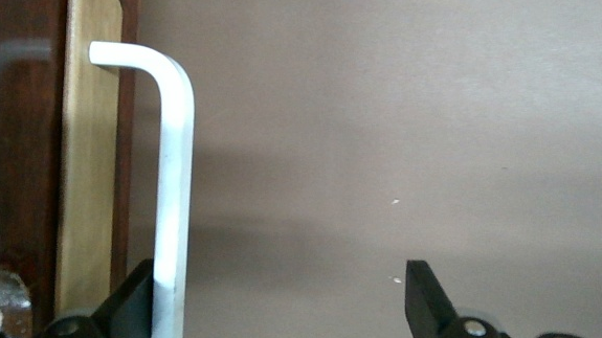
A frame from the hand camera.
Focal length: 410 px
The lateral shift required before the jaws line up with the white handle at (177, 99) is 0.032 meters to the left.
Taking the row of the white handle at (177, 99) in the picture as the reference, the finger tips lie below it.
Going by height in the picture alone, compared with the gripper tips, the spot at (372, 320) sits lower.
